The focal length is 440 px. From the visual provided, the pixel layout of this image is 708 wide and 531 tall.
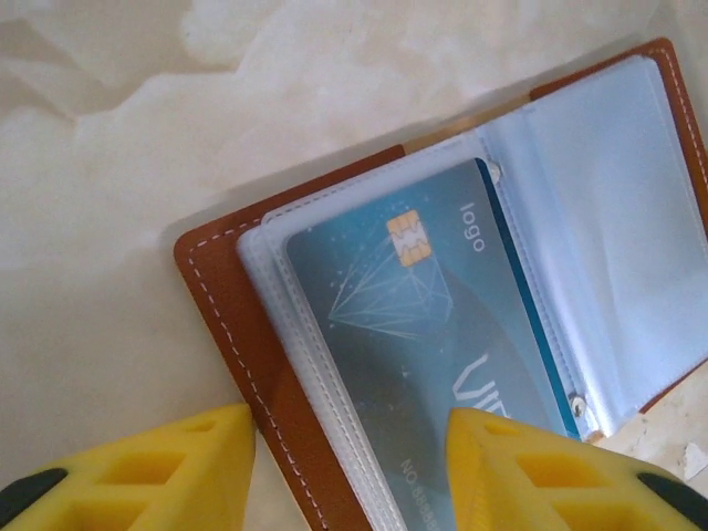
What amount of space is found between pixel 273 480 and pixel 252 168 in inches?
2.77

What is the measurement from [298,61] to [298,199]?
33mm

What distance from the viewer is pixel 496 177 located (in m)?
0.108

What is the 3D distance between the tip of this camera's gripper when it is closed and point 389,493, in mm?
20

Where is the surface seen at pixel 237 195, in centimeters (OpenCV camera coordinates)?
(-2.4, -1.6, 9.6)

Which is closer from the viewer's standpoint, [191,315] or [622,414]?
[191,315]

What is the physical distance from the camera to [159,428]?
0.079m

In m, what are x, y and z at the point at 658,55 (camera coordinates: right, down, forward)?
(0.099, -0.068, 0.137)

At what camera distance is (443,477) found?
101 mm

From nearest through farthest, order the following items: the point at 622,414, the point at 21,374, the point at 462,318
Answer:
the point at 21,374 → the point at 462,318 → the point at 622,414

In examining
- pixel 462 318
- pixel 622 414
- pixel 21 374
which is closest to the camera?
pixel 21 374

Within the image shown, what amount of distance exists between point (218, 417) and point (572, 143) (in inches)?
4.42

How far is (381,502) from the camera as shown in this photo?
3.88 inches

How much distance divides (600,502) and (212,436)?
0.197ft

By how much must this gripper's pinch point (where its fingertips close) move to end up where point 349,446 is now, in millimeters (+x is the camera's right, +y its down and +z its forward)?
(0, 5, 2)

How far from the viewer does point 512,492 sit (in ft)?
0.196

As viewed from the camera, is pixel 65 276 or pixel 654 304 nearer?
pixel 65 276

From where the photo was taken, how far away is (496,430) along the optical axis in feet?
0.263

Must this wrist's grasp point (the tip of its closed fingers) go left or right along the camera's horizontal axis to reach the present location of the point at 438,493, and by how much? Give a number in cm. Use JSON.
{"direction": "right", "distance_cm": 2.1}

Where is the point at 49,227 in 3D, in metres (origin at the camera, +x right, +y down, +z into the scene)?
(-0.057, -0.008, 0.083)

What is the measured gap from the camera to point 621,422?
126mm

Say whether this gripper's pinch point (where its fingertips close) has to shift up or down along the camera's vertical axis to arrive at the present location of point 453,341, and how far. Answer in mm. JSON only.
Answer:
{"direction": "up", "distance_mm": 17}

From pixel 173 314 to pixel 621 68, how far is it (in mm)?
140

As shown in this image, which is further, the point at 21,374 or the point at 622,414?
the point at 622,414

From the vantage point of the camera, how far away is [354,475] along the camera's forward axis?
0.097 m

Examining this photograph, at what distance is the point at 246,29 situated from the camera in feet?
0.317

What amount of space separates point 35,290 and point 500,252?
10.1cm
